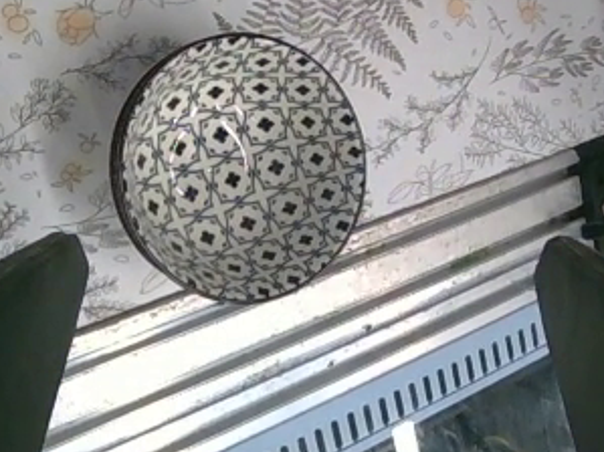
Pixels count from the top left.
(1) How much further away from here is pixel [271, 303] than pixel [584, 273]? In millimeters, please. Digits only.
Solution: 304
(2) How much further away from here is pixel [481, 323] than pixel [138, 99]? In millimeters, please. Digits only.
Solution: 194
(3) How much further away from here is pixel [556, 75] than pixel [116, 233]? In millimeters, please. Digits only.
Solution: 116
